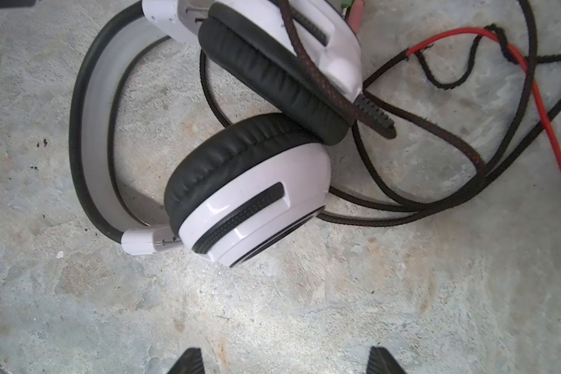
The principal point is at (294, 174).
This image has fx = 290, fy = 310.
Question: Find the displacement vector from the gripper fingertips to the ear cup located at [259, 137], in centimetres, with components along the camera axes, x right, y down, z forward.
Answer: -1.1, -7.9, 5.2

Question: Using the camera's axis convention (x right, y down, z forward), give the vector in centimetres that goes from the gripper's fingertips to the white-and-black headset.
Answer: -1.6, -5.5, 4.4

